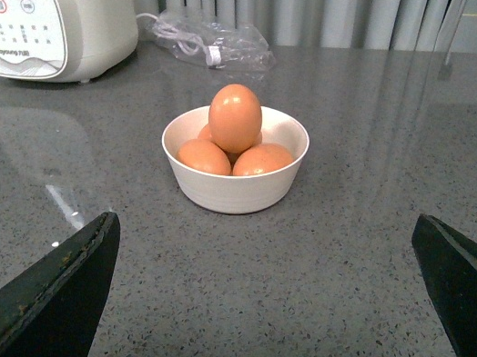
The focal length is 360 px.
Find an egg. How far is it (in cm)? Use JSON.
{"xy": [235, 114], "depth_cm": 27.9}
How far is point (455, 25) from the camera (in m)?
0.66
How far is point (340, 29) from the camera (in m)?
0.68
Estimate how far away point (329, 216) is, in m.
0.28
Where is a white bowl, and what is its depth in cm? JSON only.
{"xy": [225, 193], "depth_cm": 26.3}
